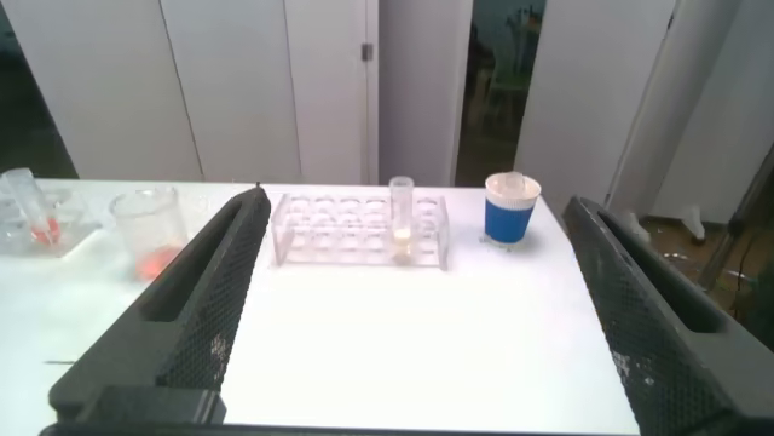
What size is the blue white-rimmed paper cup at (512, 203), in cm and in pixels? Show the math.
Actual size: about 10.3 cm
Endpoints: (512, 172), (512, 242)
Size in pixels = 242 - 172 = 70 px
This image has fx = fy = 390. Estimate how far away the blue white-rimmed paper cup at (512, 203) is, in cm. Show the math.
Depth = focal length * actual size / size in pixels = 390 * 10.3 / 70 = 57.4 cm
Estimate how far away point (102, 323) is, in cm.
45.4
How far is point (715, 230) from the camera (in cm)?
180.1
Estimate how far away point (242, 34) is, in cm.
126.9
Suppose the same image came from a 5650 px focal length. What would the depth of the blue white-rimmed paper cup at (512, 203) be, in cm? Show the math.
Depth = focal length * actual size / size in pixels = 5650 * 10.3 / 70 = 831.4 cm
